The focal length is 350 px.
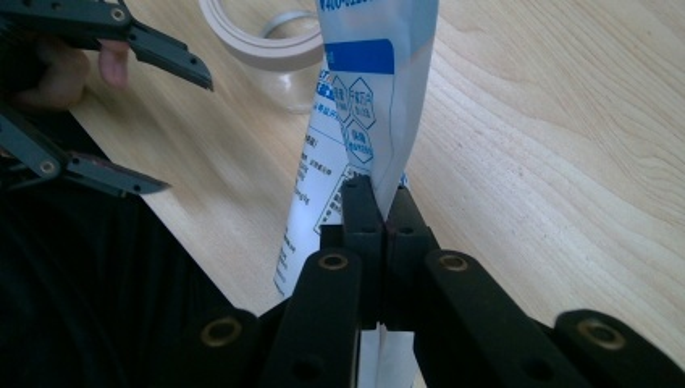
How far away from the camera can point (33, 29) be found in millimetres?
161

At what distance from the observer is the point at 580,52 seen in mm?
253

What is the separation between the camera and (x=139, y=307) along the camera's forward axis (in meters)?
0.291

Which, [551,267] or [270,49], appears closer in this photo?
[270,49]

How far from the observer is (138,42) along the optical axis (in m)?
0.163

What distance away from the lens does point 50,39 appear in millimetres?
182

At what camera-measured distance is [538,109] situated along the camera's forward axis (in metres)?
0.251

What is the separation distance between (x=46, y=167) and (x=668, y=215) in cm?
37.0

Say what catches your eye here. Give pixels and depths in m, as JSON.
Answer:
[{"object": "pouch", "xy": [364, 122], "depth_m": 0.102}]

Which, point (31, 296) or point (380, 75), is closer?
point (380, 75)

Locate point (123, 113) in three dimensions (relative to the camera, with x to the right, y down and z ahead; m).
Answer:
(-0.164, -0.060, 0.262)

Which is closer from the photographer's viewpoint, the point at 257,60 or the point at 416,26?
the point at 416,26

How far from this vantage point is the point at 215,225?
25.3cm

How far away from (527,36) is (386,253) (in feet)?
0.817

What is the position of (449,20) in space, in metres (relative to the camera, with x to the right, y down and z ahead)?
(0.080, -0.128, 0.257)

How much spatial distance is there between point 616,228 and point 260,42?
26.1 cm

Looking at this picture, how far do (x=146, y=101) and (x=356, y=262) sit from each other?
25.5 centimetres

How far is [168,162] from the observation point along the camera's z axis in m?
0.258
